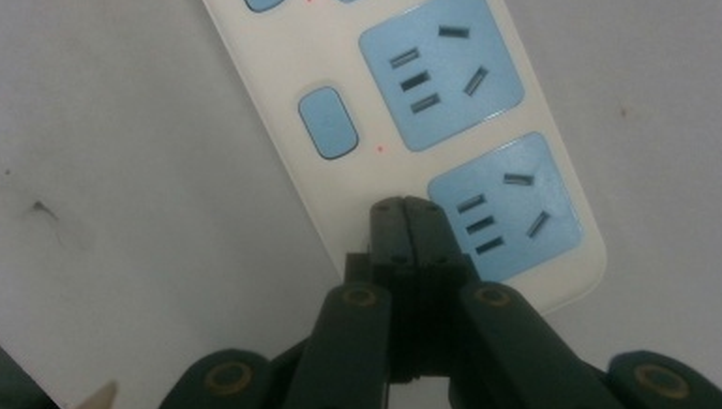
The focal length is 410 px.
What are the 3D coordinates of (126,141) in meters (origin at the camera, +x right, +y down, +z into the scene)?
(-0.078, -0.021, 0.137)

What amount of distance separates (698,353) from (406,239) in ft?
0.47

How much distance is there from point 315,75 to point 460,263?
0.06 metres

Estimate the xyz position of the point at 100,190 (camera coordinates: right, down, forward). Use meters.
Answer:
(-0.088, -0.005, 0.139)

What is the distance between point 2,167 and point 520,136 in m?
0.17

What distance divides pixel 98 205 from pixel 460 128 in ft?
0.40

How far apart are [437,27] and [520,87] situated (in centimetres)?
2.7

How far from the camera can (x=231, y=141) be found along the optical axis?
0.14m

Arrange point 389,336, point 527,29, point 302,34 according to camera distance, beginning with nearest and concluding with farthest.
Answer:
1. point 389,336
2. point 302,34
3. point 527,29

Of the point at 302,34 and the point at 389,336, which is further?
the point at 302,34

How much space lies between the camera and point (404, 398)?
15.2 centimetres

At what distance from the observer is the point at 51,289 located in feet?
0.47

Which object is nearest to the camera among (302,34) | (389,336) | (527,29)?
(389,336)

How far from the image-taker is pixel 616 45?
0.13m

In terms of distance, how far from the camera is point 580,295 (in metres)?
0.12

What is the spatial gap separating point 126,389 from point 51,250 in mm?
57

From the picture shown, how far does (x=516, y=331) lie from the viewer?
0.06 meters

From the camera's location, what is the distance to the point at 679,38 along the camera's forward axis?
0.436 feet

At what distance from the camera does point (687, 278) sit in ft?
0.48

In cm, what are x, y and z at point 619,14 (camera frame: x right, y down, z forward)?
(8.6, -6.3, 13.2)

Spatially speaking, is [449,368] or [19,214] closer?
[449,368]

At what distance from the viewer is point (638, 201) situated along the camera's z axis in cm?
14.1

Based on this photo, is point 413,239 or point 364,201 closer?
point 413,239
